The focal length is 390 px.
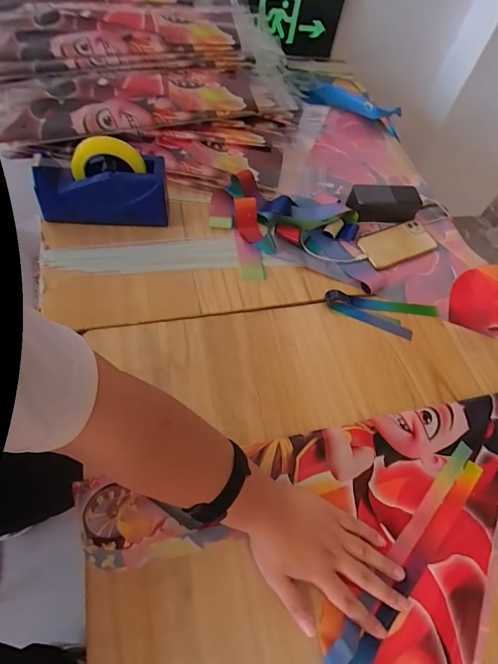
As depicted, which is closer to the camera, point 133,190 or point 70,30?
point 133,190

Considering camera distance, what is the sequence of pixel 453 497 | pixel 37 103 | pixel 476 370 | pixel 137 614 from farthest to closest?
pixel 37 103 > pixel 476 370 > pixel 453 497 > pixel 137 614

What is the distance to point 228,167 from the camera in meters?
0.735

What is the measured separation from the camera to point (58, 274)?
60.0cm

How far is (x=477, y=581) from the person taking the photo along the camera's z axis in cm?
45.2

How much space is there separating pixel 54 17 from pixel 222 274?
567 millimetres

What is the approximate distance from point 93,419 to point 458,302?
24.96 inches

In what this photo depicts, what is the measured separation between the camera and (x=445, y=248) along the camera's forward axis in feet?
2.411

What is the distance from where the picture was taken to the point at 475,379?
1.937 ft

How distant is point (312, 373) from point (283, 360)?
0.156 ft

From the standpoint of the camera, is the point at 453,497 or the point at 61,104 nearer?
the point at 453,497

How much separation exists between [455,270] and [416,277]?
0.080m

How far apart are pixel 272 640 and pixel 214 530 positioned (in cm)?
12.3

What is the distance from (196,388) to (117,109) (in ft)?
1.753

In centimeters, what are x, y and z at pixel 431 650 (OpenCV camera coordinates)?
(19.4, 33.9, 41.1)

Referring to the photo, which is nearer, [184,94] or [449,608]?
[449,608]

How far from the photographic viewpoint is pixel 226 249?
2.191 ft

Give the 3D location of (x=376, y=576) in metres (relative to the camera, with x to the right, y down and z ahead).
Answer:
(0.147, 0.280, 0.444)

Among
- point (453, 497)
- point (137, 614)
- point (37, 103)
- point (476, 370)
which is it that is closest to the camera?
point (137, 614)

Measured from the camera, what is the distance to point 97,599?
0.406 metres

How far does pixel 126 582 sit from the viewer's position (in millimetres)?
415

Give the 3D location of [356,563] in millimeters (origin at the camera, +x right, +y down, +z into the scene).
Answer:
(123, 264, 441)

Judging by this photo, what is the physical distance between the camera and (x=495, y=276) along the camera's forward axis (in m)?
0.689
